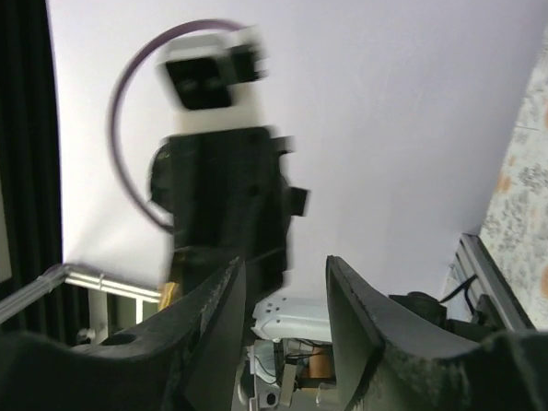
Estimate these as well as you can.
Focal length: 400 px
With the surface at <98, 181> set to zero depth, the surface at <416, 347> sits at -870 mm.
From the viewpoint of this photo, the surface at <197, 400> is 81 mm away.
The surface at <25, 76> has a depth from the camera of 2146 mm.
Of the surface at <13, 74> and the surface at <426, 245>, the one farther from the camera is the surface at <13, 74>.
